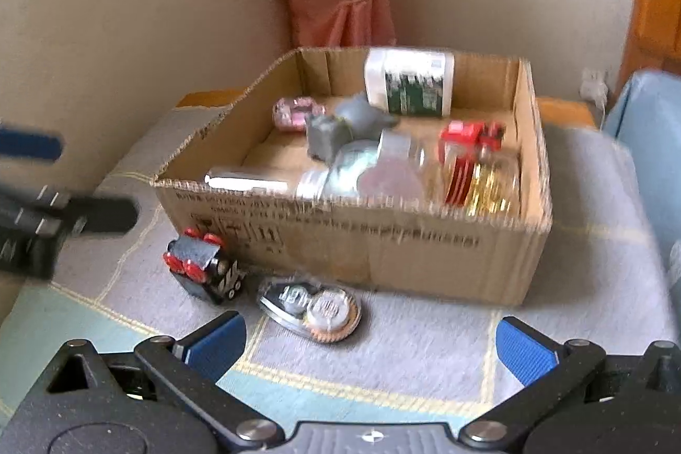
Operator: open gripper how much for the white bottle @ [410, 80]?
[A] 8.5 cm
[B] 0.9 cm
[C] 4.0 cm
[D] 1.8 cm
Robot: [A] 8.5 cm
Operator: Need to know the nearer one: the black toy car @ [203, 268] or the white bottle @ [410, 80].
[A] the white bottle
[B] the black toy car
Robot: [B] the black toy car
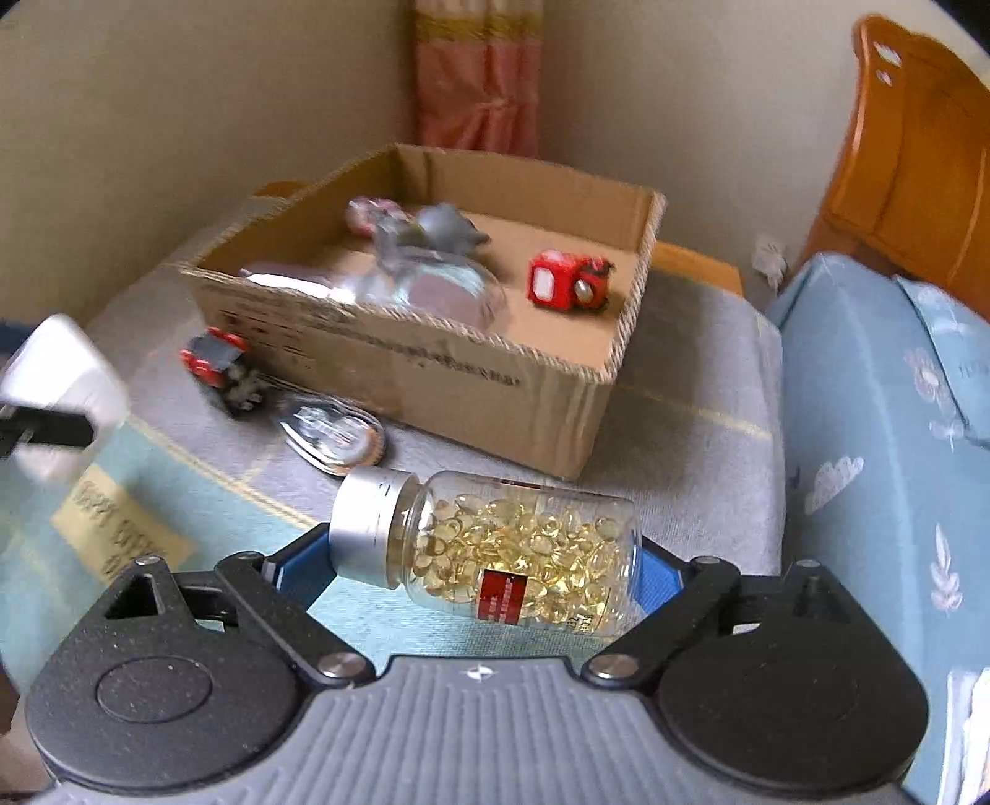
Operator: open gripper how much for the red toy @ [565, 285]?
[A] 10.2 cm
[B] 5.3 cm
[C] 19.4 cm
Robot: [B] 5.3 cm
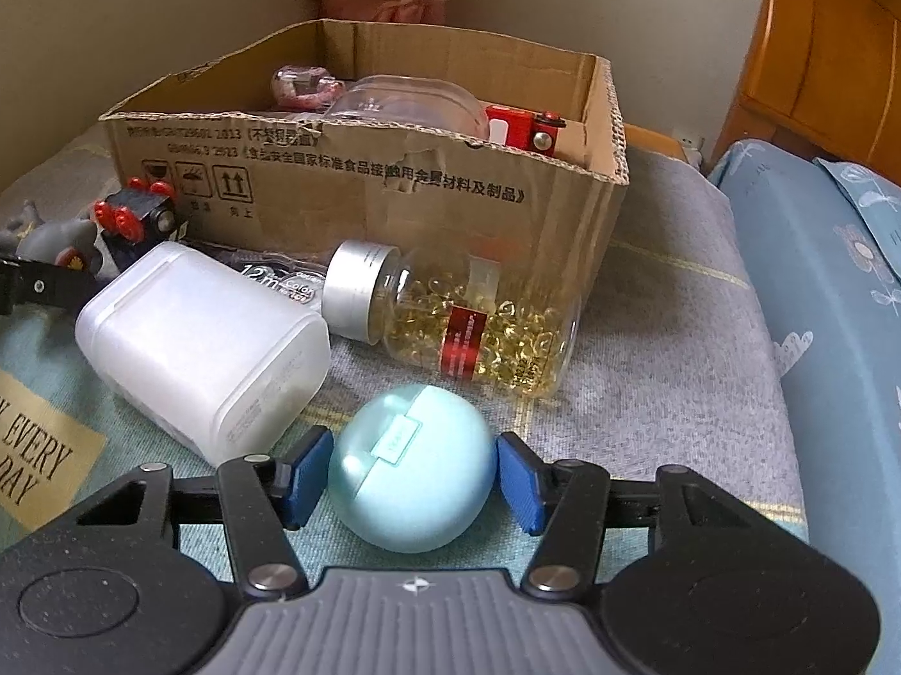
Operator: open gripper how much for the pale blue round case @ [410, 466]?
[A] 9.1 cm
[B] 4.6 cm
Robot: [B] 4.6 cm
